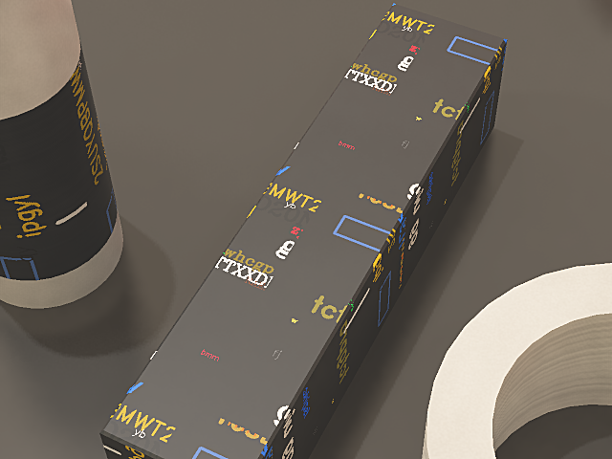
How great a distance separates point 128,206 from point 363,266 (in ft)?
0.343

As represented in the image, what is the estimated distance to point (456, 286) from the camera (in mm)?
386

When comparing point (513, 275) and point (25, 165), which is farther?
point (513, 275)

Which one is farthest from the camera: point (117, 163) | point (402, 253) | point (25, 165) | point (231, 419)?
point (117, 163)

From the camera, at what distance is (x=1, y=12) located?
30.0 centimetres

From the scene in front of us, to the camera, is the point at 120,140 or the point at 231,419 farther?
the point at 120,140

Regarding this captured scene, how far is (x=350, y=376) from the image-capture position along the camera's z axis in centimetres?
36.0

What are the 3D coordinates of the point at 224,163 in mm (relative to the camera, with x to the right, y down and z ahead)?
(-28, -23, 420)

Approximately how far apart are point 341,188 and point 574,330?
0.079 m

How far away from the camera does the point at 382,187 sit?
0.356 m

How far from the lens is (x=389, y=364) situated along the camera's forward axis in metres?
0.368

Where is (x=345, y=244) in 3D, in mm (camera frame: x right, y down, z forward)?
(11, 4, 343)

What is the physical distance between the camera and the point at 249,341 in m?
0.324

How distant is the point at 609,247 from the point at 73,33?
0.184 meters

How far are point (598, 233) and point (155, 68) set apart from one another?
170mm

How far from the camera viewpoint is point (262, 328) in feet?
1.071

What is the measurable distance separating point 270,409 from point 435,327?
8.3 centimetres

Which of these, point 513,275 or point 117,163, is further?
point 117,163

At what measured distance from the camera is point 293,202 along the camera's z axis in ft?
1.159

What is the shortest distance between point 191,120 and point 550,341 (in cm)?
16.6

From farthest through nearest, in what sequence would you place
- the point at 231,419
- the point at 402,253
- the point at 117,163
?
the point at 117,163 → the point at 402,253 → the point at 231,419

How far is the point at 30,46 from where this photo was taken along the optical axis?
1.009ft

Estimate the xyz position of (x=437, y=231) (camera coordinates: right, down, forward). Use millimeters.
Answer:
(43, 1, 399)
